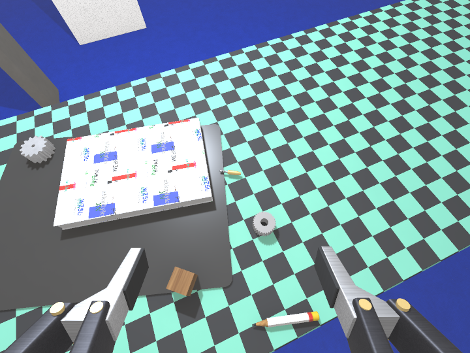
Centering the tool tip on the block calls for a sideways translation of 6.3 cm to the left.
With respect to the fingers, the gear at column 37, row 149 is located on the left.
The lateral move that lines the hand up with the pencil is 7.0 cm to the right.
Pixel column 346, row 138 sits 38.7 cm from the gripper's fingertips.
To line the gripper up with pixel column 217, row 101, it needs to move 2.8 cm to the left.
